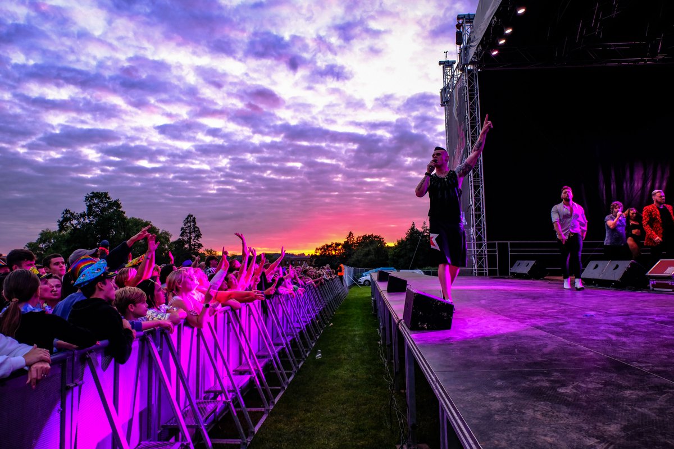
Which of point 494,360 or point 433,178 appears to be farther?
point 433,178

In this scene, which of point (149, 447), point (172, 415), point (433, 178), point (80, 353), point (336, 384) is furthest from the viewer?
point (336, 384)

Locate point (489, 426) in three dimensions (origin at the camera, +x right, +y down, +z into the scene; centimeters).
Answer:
(54, 72, 151)

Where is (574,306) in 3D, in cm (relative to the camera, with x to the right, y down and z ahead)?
(280, 97, 499)

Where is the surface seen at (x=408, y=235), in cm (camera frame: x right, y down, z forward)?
(1104, 170, 6588)

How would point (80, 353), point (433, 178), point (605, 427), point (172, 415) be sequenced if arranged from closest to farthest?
point (605, 427) < point (80, 353) < point (172, 415) < point (433, 178)

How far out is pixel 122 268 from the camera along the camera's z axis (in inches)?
179

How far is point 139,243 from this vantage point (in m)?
68.6

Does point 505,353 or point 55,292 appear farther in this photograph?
point 55,292

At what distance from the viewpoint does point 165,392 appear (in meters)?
3.28

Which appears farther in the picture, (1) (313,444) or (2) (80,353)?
(1) (313,444)

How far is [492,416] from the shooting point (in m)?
1.60

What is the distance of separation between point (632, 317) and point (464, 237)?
67.2 inches

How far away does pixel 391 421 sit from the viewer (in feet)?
14.0

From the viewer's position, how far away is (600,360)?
242cm

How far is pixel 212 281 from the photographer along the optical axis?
421 cm

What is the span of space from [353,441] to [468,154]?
1356 centimetres

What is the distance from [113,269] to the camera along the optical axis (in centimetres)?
469

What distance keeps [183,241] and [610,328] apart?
82.6 metres

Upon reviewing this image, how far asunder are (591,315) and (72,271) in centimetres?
477

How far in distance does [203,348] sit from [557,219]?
623 centimetres

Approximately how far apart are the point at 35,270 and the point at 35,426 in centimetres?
320

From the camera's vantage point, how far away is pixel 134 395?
2830mm
